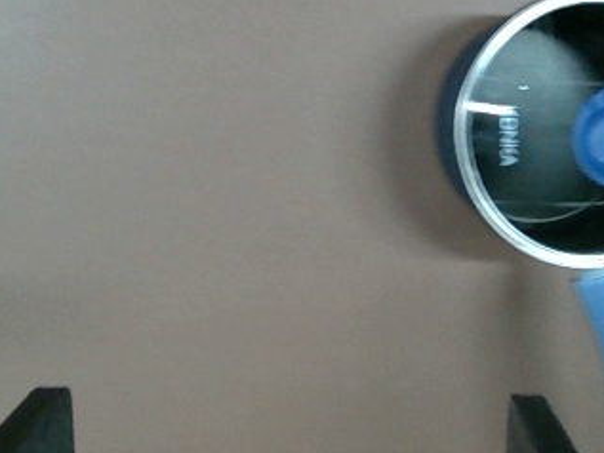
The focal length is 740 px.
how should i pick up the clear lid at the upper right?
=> gently, by its blue knob
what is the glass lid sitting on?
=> a dark blue pot
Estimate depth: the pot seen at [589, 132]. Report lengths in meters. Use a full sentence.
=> The estimated depth of the pot seen at [589, 132] from the camera is 0.391 m.
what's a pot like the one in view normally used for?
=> it's normally used for cooking food on a stove.
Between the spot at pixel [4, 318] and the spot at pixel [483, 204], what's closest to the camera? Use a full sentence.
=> Between the spot at pixel [483, 204] and the spot at pixel [4, 318], the nearer to the camera turns out to be the spot at pixel [483, 204].
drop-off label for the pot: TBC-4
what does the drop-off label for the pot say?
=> the drop-off label for the pot says TBC-4.
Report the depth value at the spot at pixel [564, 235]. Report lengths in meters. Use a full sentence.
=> The spot at pixel [564, 235] sits 0.472 m from the camera.
